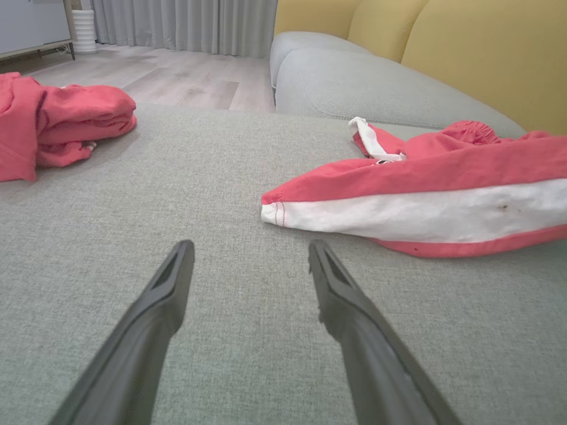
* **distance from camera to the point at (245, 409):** 5.2 inches.
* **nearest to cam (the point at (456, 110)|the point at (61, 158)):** The point at (61, 158).
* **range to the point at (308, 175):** 8.4 inches.
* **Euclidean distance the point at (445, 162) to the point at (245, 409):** 8.1 inches.
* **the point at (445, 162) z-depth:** 8.7 inches.
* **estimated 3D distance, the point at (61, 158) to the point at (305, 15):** 110.9 inches.
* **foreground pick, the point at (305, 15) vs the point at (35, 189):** The point at (35, 189).
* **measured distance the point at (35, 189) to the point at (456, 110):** 32.7 inches.
